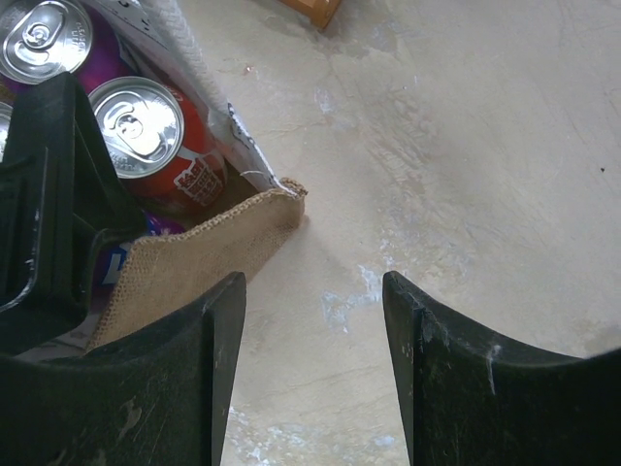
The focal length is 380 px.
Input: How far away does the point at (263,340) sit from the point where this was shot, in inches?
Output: 12.0 in
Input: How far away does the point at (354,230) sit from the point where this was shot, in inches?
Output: 12.5 in
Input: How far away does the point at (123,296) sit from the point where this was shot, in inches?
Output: 6.2 in
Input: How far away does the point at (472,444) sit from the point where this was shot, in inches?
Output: 2.7 in
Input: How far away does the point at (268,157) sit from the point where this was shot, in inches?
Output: 12.4 in
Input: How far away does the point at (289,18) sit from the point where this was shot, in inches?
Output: 12.8 in
